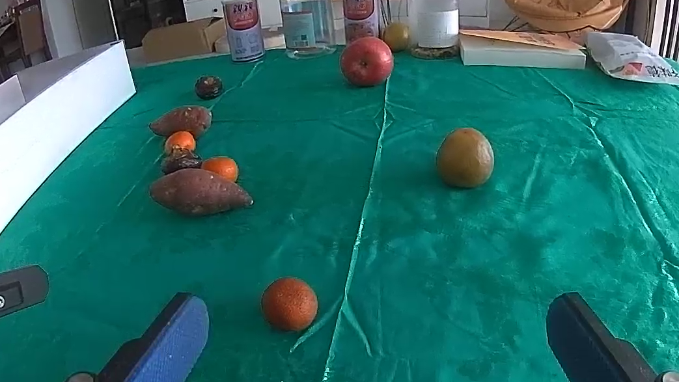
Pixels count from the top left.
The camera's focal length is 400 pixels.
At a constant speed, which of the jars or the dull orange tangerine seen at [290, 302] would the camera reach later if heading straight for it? the jars
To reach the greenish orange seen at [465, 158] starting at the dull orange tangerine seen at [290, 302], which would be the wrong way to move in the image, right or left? left
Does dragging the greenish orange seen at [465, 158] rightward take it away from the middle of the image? yes
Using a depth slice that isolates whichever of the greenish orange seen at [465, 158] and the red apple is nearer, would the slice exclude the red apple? yes
